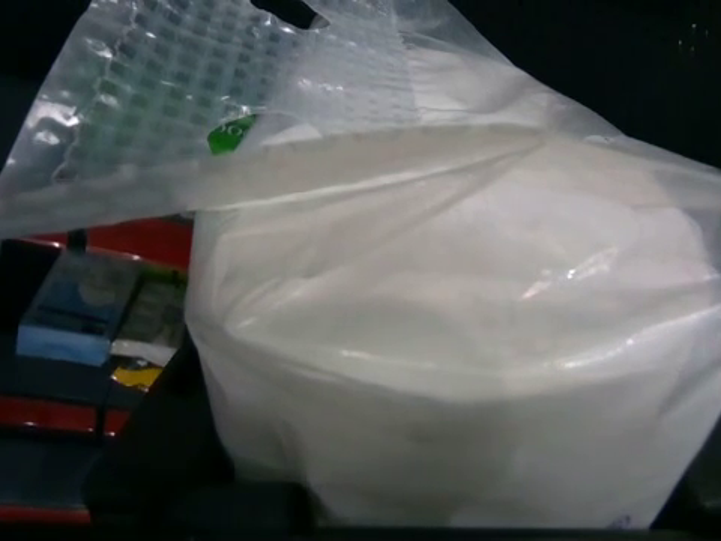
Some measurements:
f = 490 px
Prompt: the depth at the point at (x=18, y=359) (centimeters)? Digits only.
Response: 73.6

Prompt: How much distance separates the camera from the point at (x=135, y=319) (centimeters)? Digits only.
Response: 80.7

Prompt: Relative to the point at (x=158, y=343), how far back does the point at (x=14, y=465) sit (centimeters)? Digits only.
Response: 13.2

